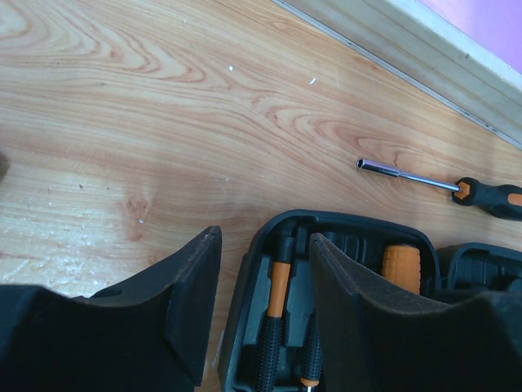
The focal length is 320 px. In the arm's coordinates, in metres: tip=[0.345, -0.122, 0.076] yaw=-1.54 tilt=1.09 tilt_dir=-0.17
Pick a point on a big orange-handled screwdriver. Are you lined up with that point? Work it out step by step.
Big orange-handled screwdriver: pixel (501, 200)
Where the gripper would land if it went straight down: (230, 243)
Error right in the picture ≈ 0.230 m
Error up in the picture ≈ 0.045 m
Picture right, in the arm's axes = (cos(yaw), sin(yaw)) = (cos(-1.54), sin(-1.54)) = (0.031, -1.000)
Picture up, in the arm's axes = (-sin(yaw), cos(yaw)) = (1.000, 0.031)
Move = error right · picture right + error up · picture up = 0.230 · (0.031, -1.000) + 0.045 · (1.000, 0.031) = (0.052, -0.229) m
Target = tip + move = (0.345, -0.122) + (0.052, -0.229) = (0.397, -0.351) m
Length of the move = √(0.052² + (-0.229)²) = 0.235 m
Lined up (within 0.02 m)? 0.235 ≥ 0.02, so no
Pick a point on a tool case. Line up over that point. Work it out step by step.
Tool case: pixel (363, 237)
Where the gripper would land if it went straight down: (230, 243)
Error right in the picture ≈ 0.091 m
Error up in the picture ≈ 0.007 m
Picture right, in the arm's axes = (cos(yaw), sin(yaw)) = (cos(-1.54), sin(-1.54)) = (0.031, -1.000)
Picture up, in the arm's axes = (-sin(yaw), cos(yaw)) = (1.000, 0.031)
Move = error right · picture right + error up · picture up = 0.091 · (0.031, -1.000) + 0.007 · (1.000, 0.031) = (0.010, -0.091) m
Target = tip + move = (0.345, -0.122) + (0.010, -0.091) = (0.355, -0.213) m
Length of the move = √(0.010² + (-0.091)²) = 0.092 m
Lined up before moving (within 0.02 m)? 0.092 ≥ 0.02, so no
